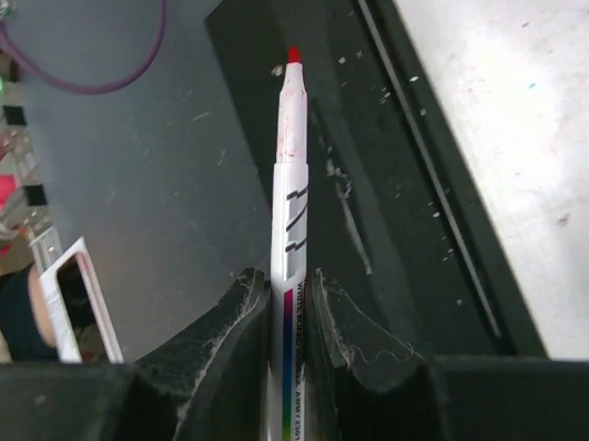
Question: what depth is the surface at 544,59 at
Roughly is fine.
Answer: Looks like 26 centimetres.

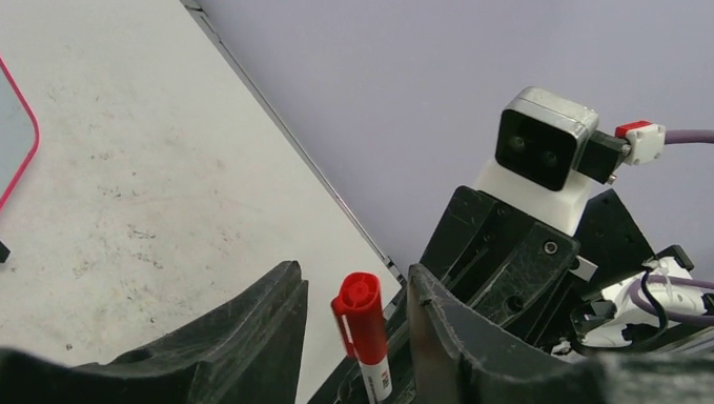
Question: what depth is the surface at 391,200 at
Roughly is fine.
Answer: Looks like 84 centimetres.

